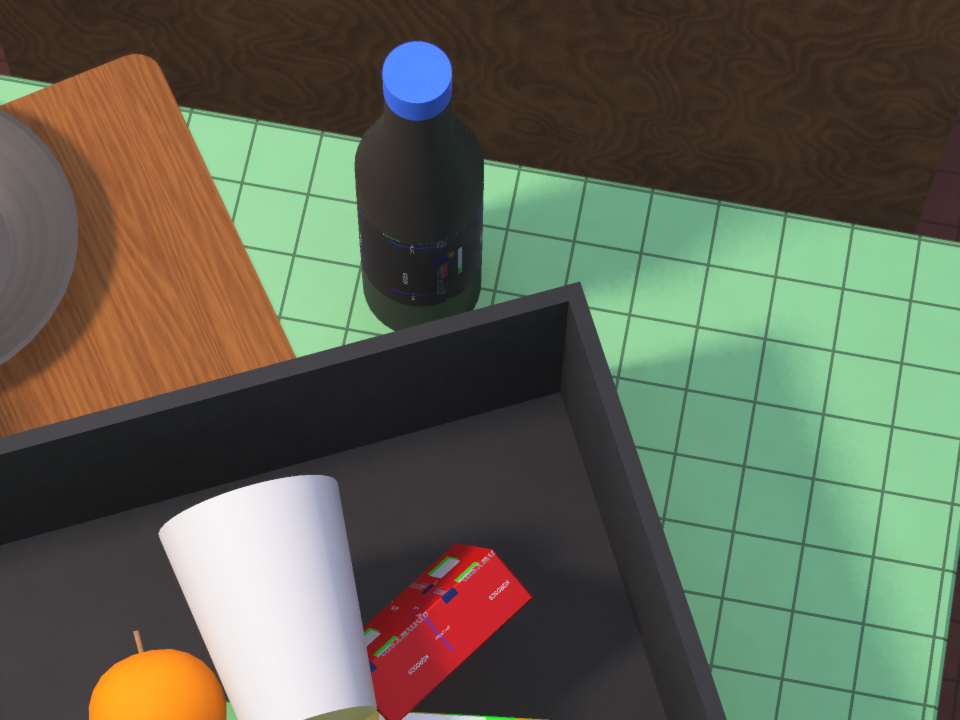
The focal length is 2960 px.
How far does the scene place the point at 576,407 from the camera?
4.696 ft

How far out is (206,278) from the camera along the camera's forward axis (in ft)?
4.911

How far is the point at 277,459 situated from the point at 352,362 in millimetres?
107

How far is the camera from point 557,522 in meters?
1.448

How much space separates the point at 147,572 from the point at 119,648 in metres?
0.040

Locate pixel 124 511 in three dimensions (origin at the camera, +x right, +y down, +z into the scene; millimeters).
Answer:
(-174, 74, 1448)

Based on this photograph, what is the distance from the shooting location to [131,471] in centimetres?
140.1

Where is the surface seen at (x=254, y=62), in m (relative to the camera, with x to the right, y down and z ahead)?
(-0.165, -0.217, 2.164)

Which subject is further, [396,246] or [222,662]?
[396,246]

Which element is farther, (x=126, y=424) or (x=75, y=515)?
(x=75, y=515)

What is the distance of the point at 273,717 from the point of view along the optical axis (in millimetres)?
1283

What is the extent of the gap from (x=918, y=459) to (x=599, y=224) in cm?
20.1

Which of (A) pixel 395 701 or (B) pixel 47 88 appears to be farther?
(B) pixel 47 88

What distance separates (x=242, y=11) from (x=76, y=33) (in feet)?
0.500

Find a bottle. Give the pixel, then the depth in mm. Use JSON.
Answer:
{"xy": [419, 196], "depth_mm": 1345}

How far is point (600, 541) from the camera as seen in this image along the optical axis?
4.738ft

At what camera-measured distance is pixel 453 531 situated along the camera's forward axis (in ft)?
4.742

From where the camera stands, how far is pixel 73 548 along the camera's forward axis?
1.440 metres
